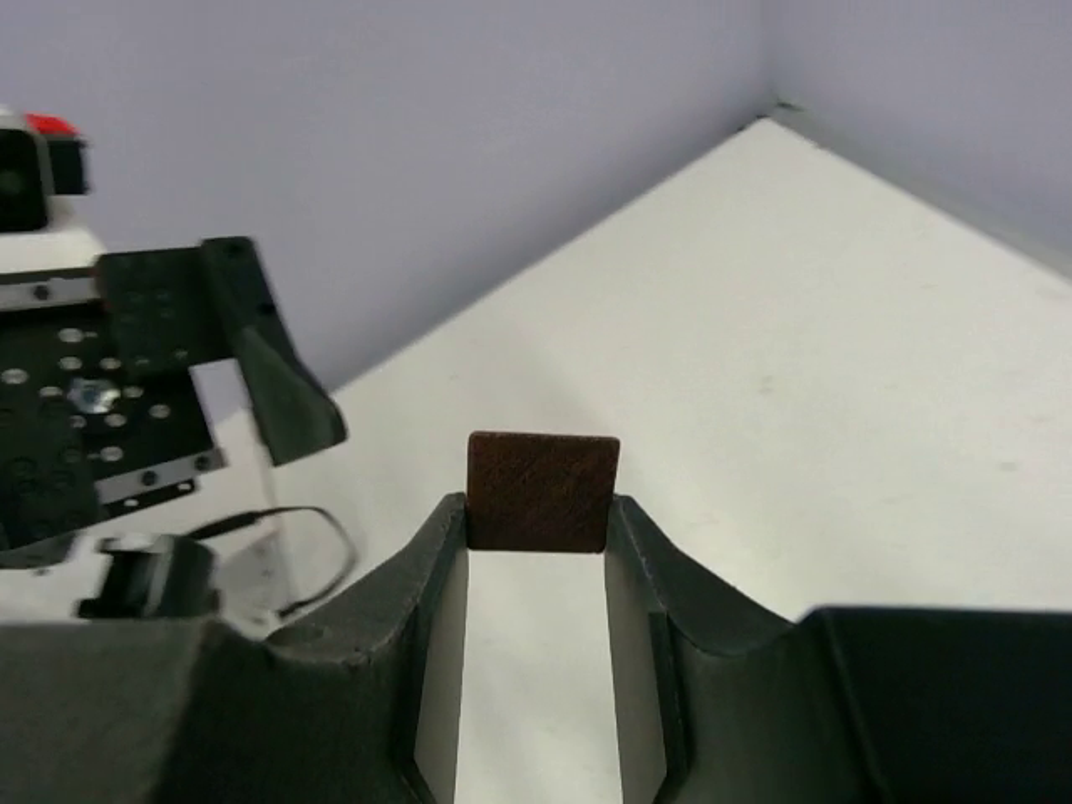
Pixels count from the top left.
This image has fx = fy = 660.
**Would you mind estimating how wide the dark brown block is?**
The dark brown block is approximately 3.0 cm in width.

